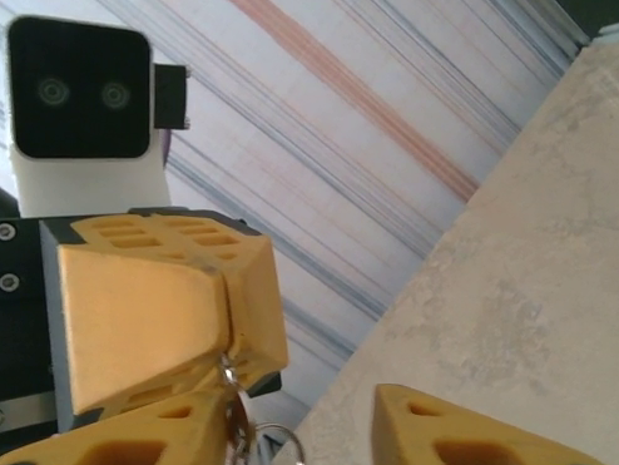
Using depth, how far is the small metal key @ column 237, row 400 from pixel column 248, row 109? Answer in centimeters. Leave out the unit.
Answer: 59.1
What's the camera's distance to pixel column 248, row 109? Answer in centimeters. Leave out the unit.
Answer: 64.8
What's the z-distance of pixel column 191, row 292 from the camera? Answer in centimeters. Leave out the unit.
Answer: 9.2
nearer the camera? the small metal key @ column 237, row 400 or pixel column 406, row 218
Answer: small metal key @ column 237, row 400
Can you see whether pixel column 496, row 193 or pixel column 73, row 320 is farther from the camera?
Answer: pixel column 496, row 193
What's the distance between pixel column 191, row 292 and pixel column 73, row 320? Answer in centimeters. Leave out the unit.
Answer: 2.7
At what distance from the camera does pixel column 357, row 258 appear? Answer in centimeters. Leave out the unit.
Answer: 72.2
